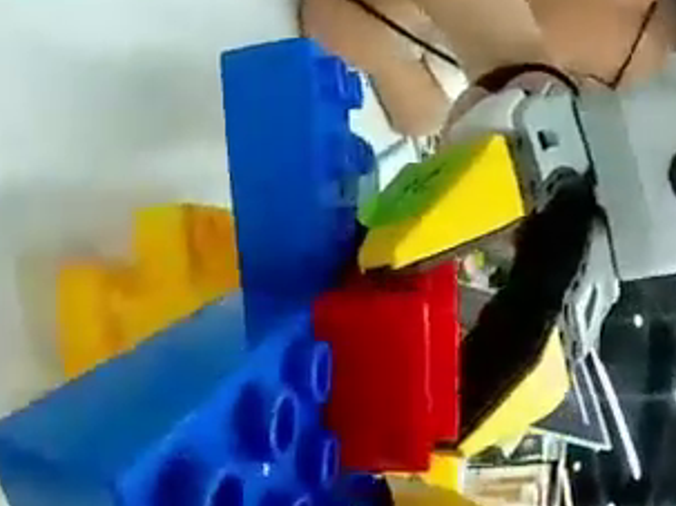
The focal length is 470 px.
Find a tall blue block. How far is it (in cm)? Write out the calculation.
Pixel: (288, 174)
Edge pixels: (233, 193), (359, 180)
Span in the image = √((359 − 233)² + (193 − 180)²) = 127 px
True span ≈ 2.5 cm
Distance from the camera = focal length × true span ÷ span in the image = 470 × 2.5 ÷ 127 = 9.3 cm
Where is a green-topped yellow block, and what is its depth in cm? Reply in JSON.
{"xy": [445, 197], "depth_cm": 9.0}
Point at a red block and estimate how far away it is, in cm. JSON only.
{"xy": [389, 371], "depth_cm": 7.6}
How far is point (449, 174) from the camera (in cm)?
9.7
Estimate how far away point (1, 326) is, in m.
0.103
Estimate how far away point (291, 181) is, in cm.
8.6
